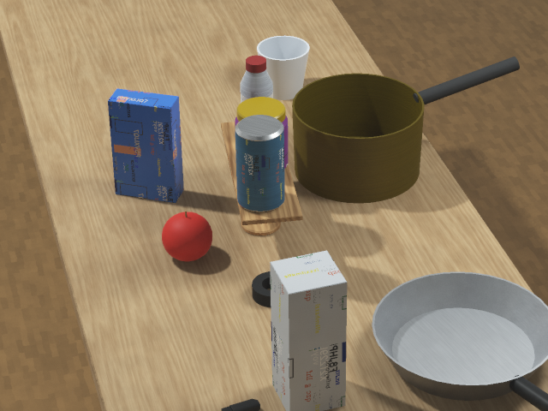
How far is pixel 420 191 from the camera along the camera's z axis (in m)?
2.40

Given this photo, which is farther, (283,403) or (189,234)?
(189,234)

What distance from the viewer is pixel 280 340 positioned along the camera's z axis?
1936 millimetres

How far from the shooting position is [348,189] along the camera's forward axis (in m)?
2.36

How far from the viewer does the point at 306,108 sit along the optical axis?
245.7 cm

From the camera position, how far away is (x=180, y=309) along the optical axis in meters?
2.15

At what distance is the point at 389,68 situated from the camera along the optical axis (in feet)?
15.01

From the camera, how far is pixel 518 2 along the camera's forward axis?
492.2 cm

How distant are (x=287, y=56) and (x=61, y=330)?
1155 mm

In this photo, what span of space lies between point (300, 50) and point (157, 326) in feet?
2.30

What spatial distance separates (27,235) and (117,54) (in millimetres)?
1196

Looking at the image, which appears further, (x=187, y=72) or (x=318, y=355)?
(x=187, y=72)

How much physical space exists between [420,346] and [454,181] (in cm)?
41.9

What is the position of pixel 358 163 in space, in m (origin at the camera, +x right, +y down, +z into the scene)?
(0.125, -0.063, 2.329)

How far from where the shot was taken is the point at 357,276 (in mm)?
2214

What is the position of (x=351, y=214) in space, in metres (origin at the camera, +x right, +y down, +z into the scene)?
(0.115, 0.013, 2.345)

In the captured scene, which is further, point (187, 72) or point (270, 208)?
point (187, 72)
